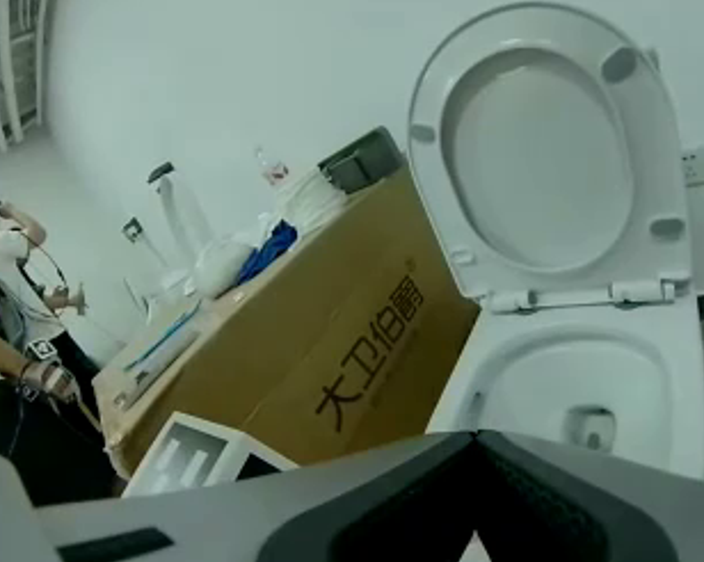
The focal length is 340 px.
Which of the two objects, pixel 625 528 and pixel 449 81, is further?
pixel 449 81

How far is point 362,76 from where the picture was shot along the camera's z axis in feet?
2.448

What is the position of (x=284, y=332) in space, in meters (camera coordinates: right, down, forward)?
(-0.103, 0.077, 0.546)

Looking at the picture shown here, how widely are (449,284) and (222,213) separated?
1.054m

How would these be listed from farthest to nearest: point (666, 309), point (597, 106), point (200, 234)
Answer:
point (200, 234), point (666, 309), point (597, 106)

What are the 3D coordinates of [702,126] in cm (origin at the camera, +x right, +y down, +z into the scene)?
(60.8, -29.1, 36.7)

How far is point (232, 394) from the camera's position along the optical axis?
1.583ft

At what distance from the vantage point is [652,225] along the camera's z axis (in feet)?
0.956

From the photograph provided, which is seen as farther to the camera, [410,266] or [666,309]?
[410,266]

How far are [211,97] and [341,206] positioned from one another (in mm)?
788

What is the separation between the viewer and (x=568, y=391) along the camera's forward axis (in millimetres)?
482

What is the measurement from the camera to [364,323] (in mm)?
648

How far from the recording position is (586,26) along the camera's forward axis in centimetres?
24.4

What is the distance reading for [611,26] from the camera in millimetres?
227

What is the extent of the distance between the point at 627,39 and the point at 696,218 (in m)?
0.513

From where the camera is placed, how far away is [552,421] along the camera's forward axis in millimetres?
495

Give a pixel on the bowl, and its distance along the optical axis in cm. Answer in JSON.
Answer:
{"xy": [581, 366], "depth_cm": 45.5}

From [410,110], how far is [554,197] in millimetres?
233
